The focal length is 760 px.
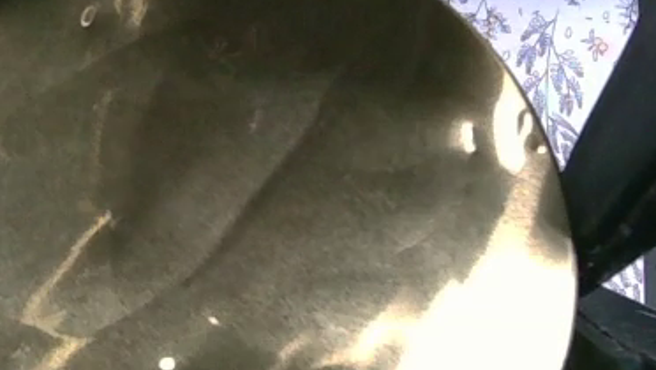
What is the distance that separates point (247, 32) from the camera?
9.5 centimetres

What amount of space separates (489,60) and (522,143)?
0.012 m

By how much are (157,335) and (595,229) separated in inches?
1.94

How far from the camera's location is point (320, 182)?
0.289 feet

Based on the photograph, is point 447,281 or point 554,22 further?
point 554,22

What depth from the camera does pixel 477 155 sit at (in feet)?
0.302

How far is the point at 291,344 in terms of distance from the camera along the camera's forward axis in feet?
0.264

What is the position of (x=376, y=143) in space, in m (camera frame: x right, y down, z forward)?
(0.005, -0.005, 0.091)

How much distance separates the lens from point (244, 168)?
0.088m

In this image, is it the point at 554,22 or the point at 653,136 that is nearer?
the point at 653,136

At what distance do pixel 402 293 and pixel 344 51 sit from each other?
31 millimetres

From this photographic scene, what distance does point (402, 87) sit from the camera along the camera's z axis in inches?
3.72

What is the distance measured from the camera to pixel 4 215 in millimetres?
82

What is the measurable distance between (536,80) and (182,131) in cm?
35.3

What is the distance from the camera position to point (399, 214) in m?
0.088

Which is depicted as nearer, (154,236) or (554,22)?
(154,236)

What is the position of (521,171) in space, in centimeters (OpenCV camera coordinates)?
(2.2, -0.2, 9.2)

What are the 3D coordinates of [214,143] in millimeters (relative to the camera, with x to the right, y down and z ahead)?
(-14, -5, 88)

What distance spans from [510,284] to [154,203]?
0.132 feet

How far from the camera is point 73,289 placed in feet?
0.262

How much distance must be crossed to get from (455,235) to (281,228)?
20 mm
